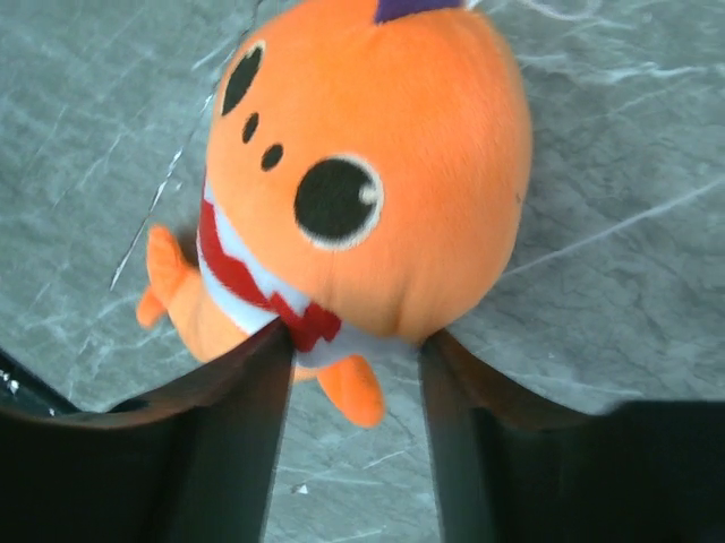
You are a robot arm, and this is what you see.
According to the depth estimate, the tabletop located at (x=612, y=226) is 8 inches from the camera.
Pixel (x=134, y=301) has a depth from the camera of 11 inches.
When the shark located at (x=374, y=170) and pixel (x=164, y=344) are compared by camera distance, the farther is pixel (x=164, y=344).
